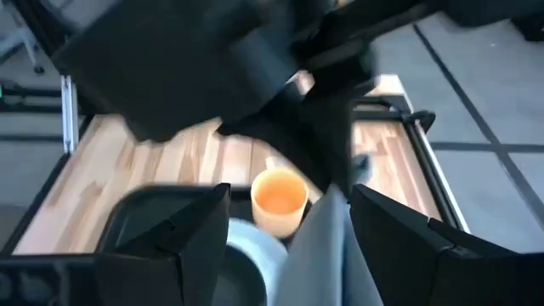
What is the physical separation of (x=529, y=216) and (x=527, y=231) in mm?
107

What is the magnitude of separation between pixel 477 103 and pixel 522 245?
1133 millimetres

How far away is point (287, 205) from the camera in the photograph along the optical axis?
0.455 meters

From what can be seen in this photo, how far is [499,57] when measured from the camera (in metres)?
2.499

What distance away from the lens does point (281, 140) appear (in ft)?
0.435

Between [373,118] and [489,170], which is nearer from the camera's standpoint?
[373,118]

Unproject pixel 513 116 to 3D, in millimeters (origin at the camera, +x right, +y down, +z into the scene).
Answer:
(1768, -259, 1999)

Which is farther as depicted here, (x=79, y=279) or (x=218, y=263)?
(x=218, y=263)

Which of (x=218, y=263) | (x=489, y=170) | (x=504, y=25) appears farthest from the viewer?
(x=504, y=25)

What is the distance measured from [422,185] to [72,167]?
700 millimetres

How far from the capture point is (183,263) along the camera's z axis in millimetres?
62

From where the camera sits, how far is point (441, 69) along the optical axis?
7.733 ft

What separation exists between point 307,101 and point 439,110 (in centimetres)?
226.9

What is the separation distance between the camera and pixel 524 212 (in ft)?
4.944

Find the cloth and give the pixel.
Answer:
(319, 246)

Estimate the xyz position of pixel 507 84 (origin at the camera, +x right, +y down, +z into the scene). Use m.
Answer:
(1.928, -0.554, 2.243)

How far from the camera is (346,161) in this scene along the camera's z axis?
0.440ft

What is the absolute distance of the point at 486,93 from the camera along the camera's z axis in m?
2.166
